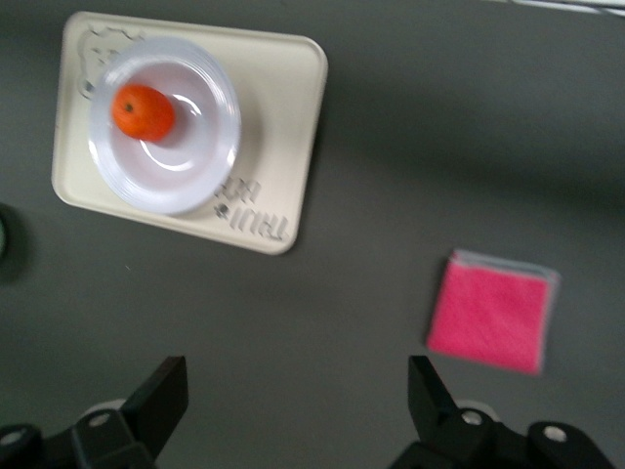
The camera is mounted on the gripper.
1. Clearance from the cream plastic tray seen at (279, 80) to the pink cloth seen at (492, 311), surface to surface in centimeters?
18.8 cm
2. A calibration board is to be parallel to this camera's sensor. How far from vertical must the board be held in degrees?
75 deg
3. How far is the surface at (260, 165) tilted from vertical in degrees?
89 deg
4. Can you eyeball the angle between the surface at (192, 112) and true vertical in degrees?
87 deg
